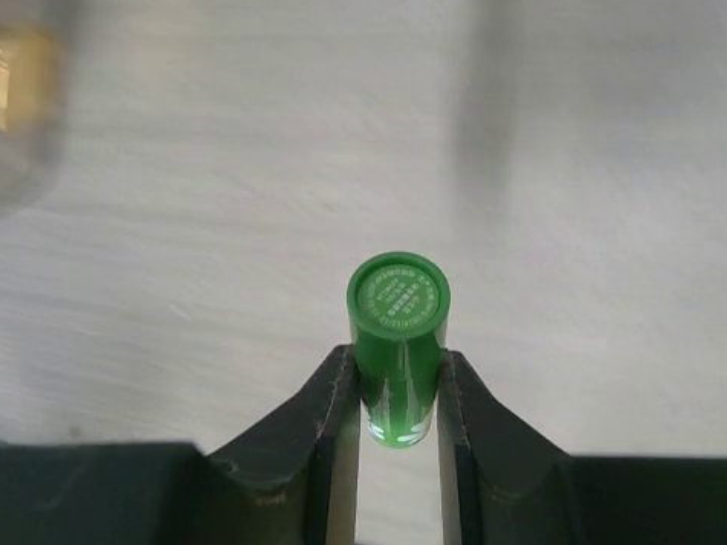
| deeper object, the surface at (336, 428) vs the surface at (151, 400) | the surface at (151, 400) |
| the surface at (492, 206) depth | 21.6 cm |
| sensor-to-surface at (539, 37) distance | 17.8 cm |
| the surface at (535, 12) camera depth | 17.5 cm |
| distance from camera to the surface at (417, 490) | 32.9 cm |
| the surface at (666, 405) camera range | 23.2 cm |
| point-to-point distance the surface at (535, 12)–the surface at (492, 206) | 6.7 cm |
